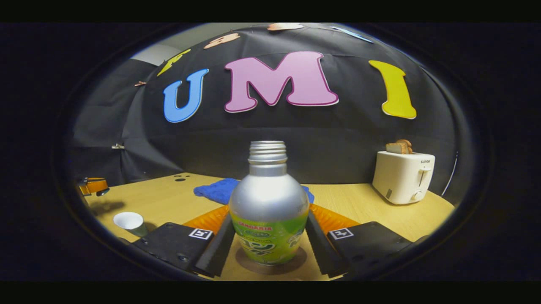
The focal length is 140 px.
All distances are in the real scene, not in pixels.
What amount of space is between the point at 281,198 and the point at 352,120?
40.5cm

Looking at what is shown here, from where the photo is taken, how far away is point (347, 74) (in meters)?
0.315

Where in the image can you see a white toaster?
(403, 177)

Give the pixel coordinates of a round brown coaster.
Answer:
[273, 268]

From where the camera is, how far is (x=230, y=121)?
0.464 m

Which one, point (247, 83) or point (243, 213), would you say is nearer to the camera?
point (243, 213)

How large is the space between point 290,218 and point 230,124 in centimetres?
45.1

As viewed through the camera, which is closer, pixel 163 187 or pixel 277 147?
pixel 277 147

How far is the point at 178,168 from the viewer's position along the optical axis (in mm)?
564

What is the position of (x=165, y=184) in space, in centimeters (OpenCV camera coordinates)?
(-49.6, 15.4, 47.8)

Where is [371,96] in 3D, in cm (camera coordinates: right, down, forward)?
(33.3, -22.0, 31.3)

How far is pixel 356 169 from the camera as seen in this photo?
0.409 metres

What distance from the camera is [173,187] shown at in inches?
17.76

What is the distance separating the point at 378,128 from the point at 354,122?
0.317 ft

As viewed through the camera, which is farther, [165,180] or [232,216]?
[165,180]

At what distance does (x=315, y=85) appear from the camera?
356 millimetres

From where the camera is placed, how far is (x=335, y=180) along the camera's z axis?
1.469ft

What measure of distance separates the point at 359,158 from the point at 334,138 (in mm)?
124

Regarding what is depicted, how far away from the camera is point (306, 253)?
0.499ft
